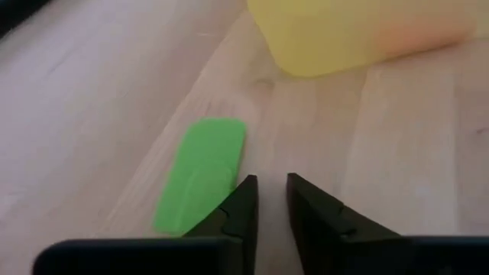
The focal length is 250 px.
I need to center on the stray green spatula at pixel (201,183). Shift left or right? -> Left!
